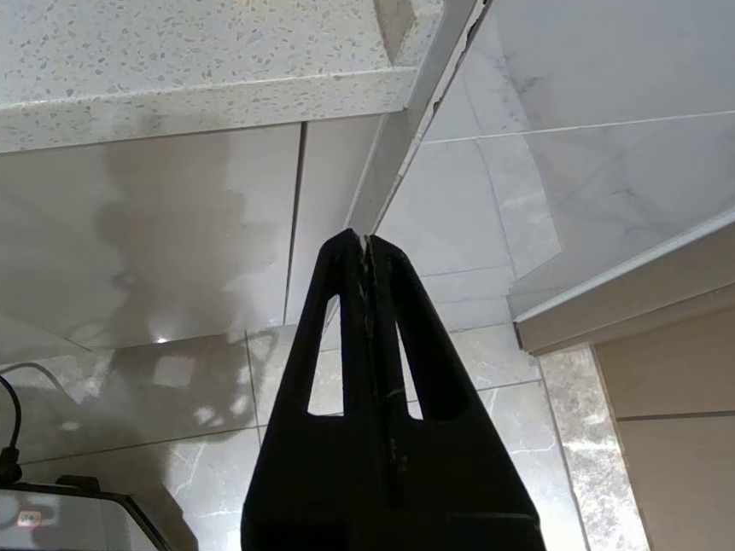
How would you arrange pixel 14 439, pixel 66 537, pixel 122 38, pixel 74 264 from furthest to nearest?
pixel 14 439 > pixel 66 537 > pixel 74 264 > pixel 122 38

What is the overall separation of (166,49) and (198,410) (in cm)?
84.2

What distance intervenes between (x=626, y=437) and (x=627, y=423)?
0.034 m

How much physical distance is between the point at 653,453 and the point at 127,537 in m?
0.886

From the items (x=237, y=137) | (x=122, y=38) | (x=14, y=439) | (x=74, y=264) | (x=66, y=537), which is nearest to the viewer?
(x=122, y=38)

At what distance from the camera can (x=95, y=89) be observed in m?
0.259

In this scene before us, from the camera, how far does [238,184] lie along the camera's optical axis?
1.369 ft

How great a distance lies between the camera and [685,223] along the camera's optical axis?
655 mm

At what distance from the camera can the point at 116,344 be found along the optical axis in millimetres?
963

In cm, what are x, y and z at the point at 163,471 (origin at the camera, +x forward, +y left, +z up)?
(97.7, 37.4, -36.0)

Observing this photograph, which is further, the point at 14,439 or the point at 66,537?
the point at 14,439

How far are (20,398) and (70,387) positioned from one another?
0.094 m

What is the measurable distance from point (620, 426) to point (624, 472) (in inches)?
3.52

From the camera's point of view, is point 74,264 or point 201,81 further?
point 74,264

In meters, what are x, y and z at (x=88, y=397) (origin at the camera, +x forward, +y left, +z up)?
(0.979, 0.520, -0.227)

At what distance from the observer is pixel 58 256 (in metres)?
0.497

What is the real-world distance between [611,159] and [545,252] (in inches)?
9.59

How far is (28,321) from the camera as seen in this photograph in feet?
2.306

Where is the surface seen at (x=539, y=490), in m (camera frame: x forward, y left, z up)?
(1.060, -0.319, -0.402)

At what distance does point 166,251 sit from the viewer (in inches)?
21.28

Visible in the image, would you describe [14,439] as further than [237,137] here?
Yes

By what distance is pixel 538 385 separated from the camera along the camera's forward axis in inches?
43.00

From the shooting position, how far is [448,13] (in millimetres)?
258
